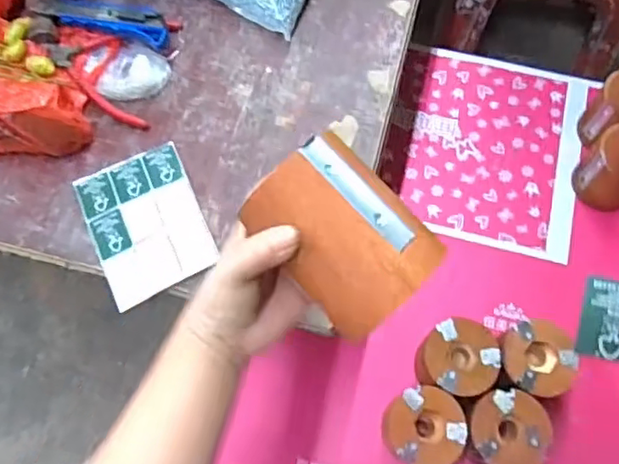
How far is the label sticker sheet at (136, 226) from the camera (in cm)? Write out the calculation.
Edge pixels: (116, 163), (168, 289)
Physical size ≈ 12.8 cm
Size in the image = √((168 − 116)² + (289 − 163)²) = 136 px
Focal length ≈ 600 px
Distance from the camera = focal length × physical size / size in the image = 600 × 12.8 / 136 = 56.5 cm
